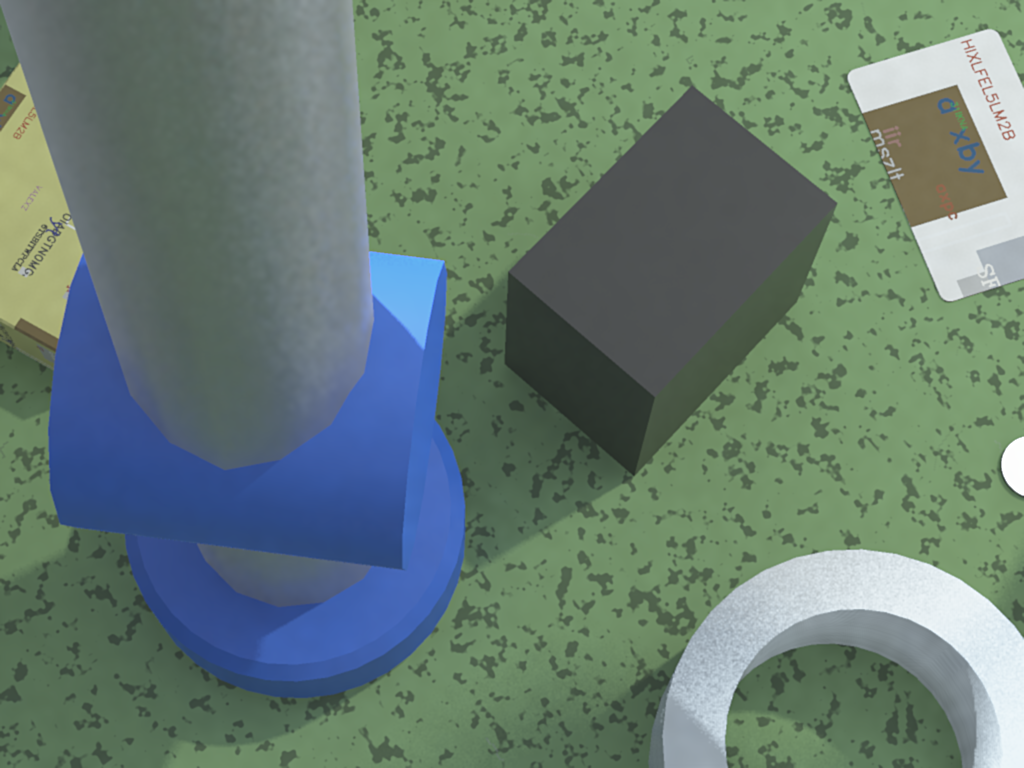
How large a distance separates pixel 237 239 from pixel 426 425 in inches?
5.67

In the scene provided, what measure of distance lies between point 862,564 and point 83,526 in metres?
0.22

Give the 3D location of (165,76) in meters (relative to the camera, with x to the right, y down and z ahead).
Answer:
(-0.054, -0.048, 0.320)

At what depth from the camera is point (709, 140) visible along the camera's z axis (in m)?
0.59

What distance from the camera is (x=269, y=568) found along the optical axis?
0.54 meters

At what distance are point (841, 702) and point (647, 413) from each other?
0.11 metres

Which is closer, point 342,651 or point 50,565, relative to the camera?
point 342,651

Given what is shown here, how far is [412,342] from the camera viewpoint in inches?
18.25

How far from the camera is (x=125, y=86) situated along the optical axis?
32.2cm

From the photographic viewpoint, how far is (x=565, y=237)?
1.895 feet

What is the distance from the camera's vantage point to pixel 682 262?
1.889 ft

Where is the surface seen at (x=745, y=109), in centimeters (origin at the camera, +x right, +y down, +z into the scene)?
(7.7, -9.0, 67.8)

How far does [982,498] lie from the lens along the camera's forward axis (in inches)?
25.06

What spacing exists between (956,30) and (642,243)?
0.18 metres

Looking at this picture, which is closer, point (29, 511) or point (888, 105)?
point (29, 511)

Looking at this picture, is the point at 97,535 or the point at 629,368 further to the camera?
the point at 97,535

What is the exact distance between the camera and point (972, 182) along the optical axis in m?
0.67
